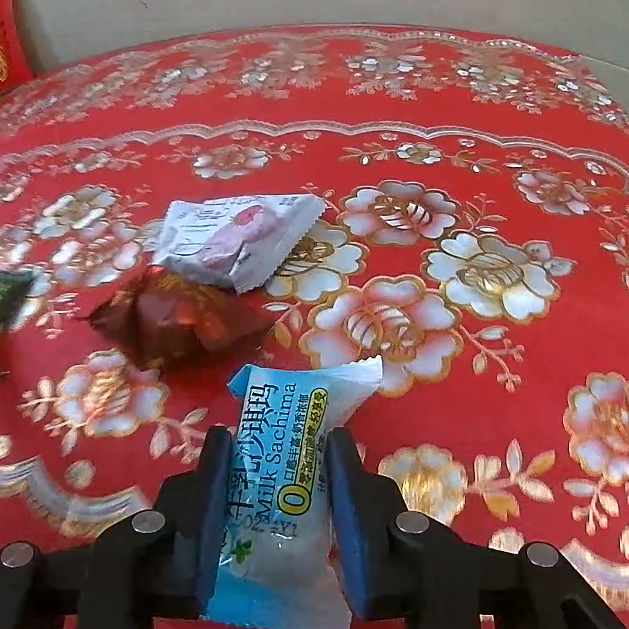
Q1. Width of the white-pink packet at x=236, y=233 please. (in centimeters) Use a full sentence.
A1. Width-wise, the white-pink packet at x=236, y=233 comes in at 6.5 centimeters.

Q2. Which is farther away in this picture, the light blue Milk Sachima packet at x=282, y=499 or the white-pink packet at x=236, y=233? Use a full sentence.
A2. Comparing the white-pink packet at x=236, y=233 and the light blue Milk Sachima packet at x=282, y=499, the more distant object is the white-pink packet.

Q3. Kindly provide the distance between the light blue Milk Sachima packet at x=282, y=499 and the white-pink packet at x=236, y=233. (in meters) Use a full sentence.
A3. The actual distance between the light blue Milk Sachima packet at x=282, y=499 and the white-pink packet at x=236, y=233 is close to 0.117 meters.

